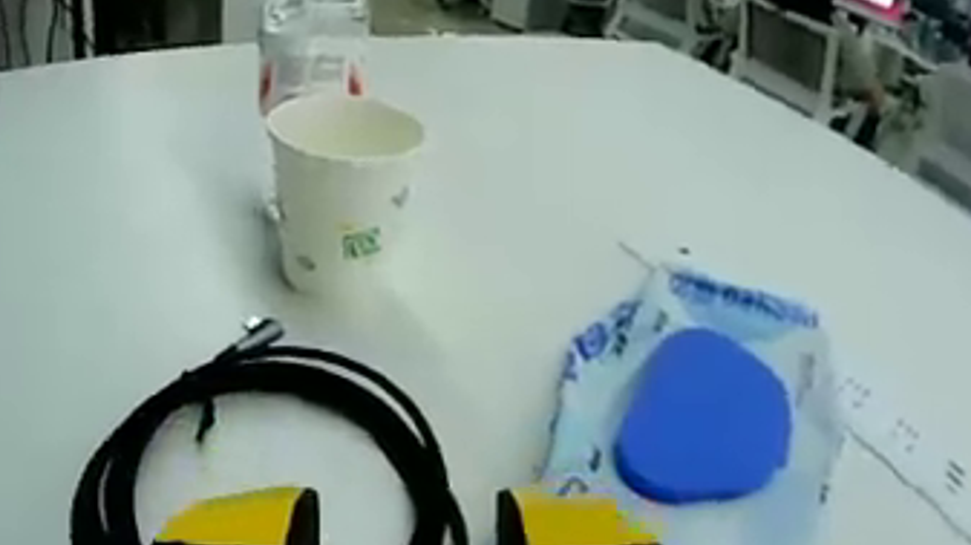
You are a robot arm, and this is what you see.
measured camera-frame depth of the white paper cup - 25.1 cm
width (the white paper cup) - 5.9 cm
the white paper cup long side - 9.4 cm
